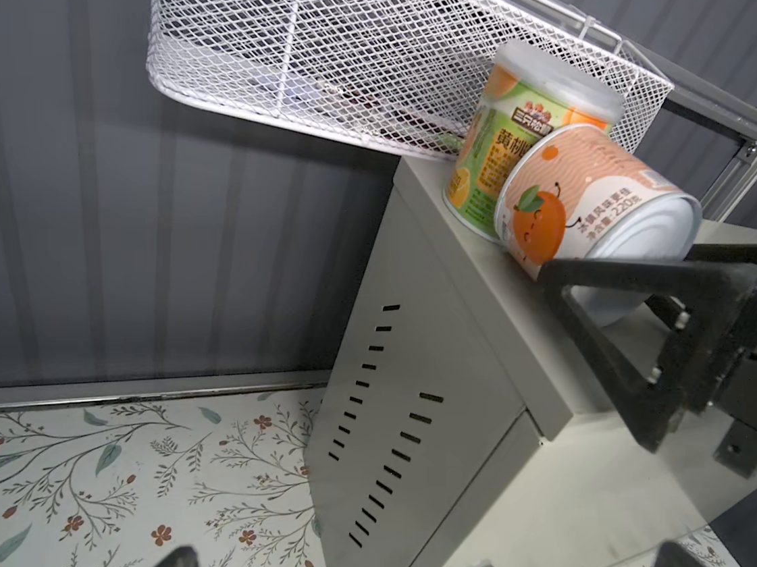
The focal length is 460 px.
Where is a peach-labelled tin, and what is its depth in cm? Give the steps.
Position in the image: (587, 204)
Opposite edges: (496, 208), (676, 186)
Size in pixels = sqrt((676 - 496)^2 + (208 - 186)^2) = 181 px
Actual size: about 8.3 cm
Distance from the camera = focal length * actual size / size in pixels = 460 * 8.3 / 181 = 21.1 cm
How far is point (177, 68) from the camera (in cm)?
25.1
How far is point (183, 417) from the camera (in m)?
0.499
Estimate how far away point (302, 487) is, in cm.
49.3
